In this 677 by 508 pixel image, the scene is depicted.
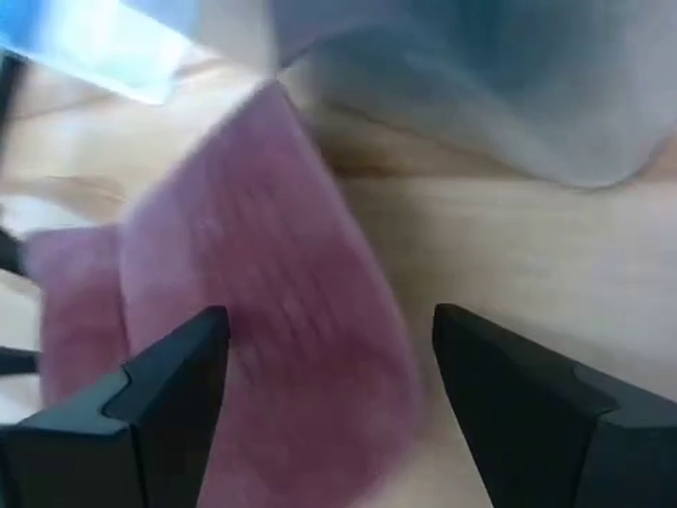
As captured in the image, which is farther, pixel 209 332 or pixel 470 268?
pixel 470 268

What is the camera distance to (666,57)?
0.11 metres

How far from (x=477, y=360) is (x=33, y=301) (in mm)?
328

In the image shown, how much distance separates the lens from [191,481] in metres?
0.08

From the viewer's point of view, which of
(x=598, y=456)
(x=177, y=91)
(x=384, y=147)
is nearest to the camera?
(x=598, y=456)

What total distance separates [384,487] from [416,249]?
0.218 feet

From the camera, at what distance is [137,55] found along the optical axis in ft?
0.82

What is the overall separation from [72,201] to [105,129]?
0.05 m

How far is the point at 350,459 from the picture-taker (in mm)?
114

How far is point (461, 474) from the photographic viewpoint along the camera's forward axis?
0.379 feet

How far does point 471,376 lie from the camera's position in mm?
90

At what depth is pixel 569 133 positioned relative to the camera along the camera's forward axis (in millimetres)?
118

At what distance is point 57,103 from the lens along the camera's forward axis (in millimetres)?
358

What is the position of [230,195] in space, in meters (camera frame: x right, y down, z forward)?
(-0.032, -0.017, 0.130)

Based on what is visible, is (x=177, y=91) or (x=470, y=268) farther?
(x=177, y=91)

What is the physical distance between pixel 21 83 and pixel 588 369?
551 mm

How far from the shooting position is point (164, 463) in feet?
0.21

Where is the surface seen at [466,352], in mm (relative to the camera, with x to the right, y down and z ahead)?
(25, 19, 92)

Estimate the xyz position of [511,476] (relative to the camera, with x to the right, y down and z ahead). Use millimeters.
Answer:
(29, 37, 79)

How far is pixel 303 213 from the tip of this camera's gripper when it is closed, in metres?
0.03

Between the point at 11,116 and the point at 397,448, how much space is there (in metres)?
0.51

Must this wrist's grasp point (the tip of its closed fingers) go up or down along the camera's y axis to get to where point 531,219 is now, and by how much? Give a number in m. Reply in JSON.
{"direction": "up", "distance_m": 0.028}

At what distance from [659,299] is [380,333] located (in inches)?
2.30

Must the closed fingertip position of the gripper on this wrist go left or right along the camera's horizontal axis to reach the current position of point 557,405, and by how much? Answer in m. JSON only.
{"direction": "right", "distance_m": 0.030}

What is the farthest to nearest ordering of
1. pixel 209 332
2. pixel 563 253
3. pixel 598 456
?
pixel 563 253 → pixel 209 332 → pixel 598 456

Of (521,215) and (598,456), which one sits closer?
(598,456)

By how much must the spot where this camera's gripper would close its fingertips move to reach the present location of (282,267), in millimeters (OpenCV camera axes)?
(-16, -15, 9)
